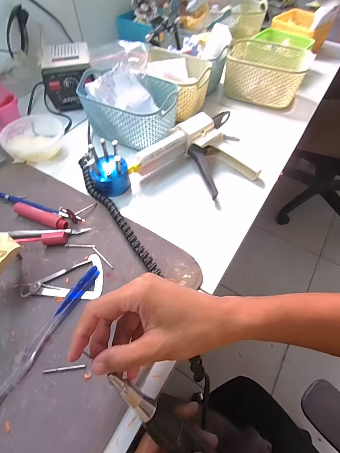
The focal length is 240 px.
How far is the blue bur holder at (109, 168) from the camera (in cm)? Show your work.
Edge pixels: (101, 139), (122, 194)
Real size ≈ 9.3 cm
Size in the image = √((122 - 101)² + (194 - 139)²) = 59 px
Distance from the camera = focal length × real size / size in the image = 240 × 9.3 / 59 = 37.8 cm
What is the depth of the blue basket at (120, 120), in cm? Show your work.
Edge pixels: (76, 93), (178, 93)
Real size ≈ 19.1 cm
Size in the image = 178 - 76 = 102 px
Distance from the camera = focal length × real size / size in the image = 240 × 19.1 / 102 = 44.9 cm
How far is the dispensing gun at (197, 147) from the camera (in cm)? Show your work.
Edge pixels: (128, 168), (230, 114)
Real size ≈ 19.1 cm
Size in the image = √((230 - 128)² + (168 - 114)²) = 115 px
Distance from the camera = focal length × real size / size in the image = 240 × 19.1 / 115 = 39.9 cm
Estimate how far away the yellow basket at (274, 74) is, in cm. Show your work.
Edge pixels: (226, 62), (304, 77)
Real size ≈ 18.0 cm
Size in the image = √((304 - 226)² + (77 - 62)²) = 79 px
Distance from the camera = focal length × real size / size in the image = 240 × 18.0 / 79 = 54.7 cm
